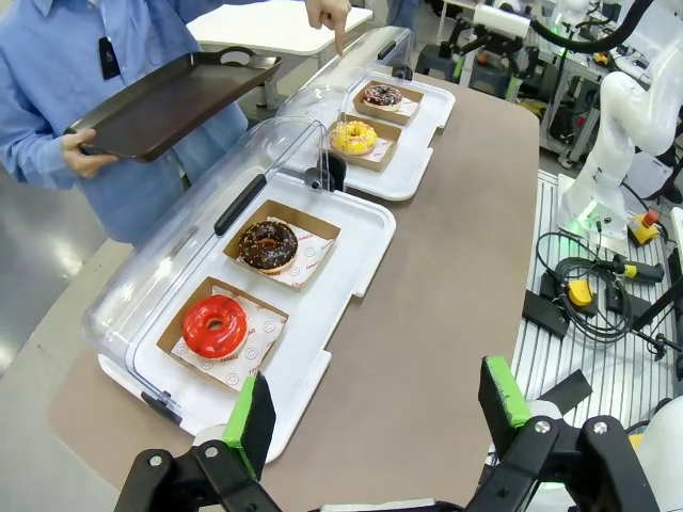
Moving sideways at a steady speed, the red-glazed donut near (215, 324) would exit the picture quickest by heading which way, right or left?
Left
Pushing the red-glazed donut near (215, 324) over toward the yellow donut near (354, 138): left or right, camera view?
Right
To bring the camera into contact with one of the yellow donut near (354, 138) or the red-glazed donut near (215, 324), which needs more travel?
The yellow donut
